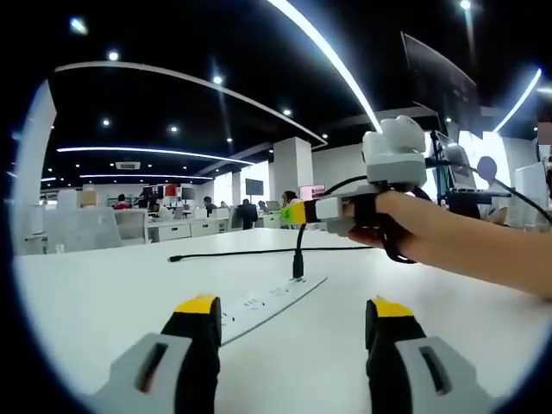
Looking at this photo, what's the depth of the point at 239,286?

That's 9.4 in.

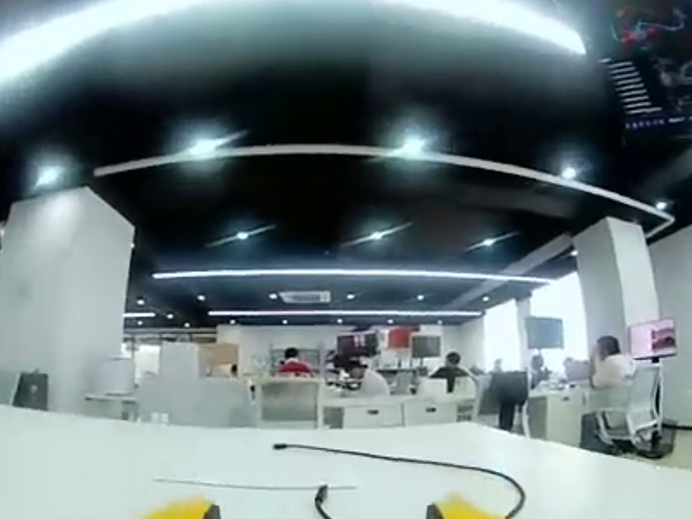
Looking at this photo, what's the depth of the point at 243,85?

That's 92.1 in.

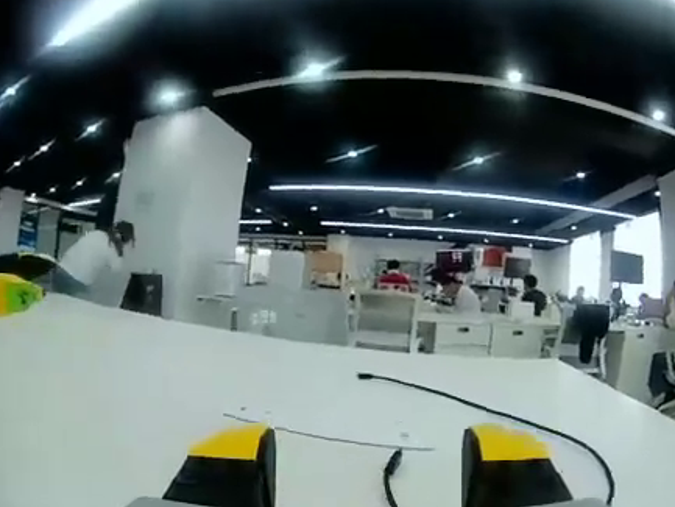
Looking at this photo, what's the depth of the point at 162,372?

That's 21.2 in.

